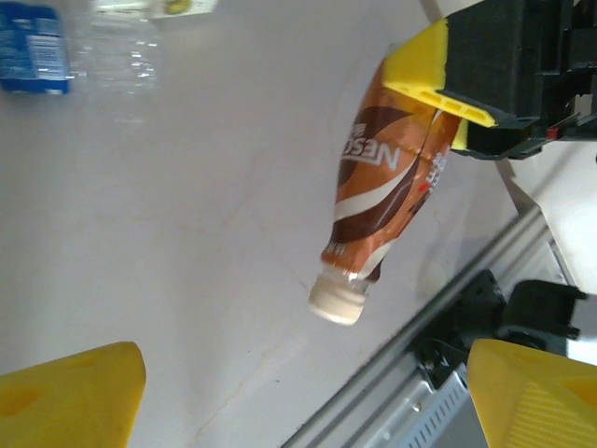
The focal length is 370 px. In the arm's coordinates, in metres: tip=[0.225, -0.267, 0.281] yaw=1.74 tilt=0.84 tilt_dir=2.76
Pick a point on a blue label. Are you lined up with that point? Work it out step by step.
Blue label: pixel (34, 61)
Going straight down, the gripper lands at: (150, 328)
Error right in the image: about -0.103 m
Error up in the image: about 0.188 m
Image right, in the arm's axes = (cos(yaw), sin(yaw)) = (cos(1.74), sin(1.74)) = (-0.168, 0.986)
Image up, in the arm's axes = (-sin(yaw), cos(yaw)) = (-0.986, -0.168)
Move = error right * image right + error up * image up = -0.103 * (-0.168, 0.986) + 0.188 * (-0.986, -0.168) = (-0.168, -0.133) m
New position = tip + move = (0.225, -0.267) + (-0.168, -0.133) = (0.057, -0.400) m
Distance to move = sqrt((-0.168)^2 + (-0.133)^2) = 0.214 m
Lined up (within 0.02 m)? 0.214 >= 0.02, so no
